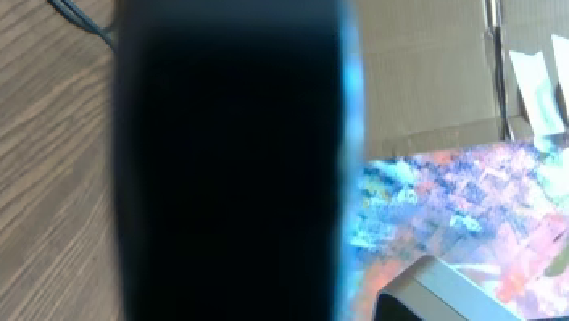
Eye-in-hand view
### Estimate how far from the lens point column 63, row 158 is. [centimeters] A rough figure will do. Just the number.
34

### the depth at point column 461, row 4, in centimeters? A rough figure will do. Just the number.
88

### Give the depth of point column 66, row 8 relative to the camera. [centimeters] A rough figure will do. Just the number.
36

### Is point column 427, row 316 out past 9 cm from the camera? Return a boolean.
true

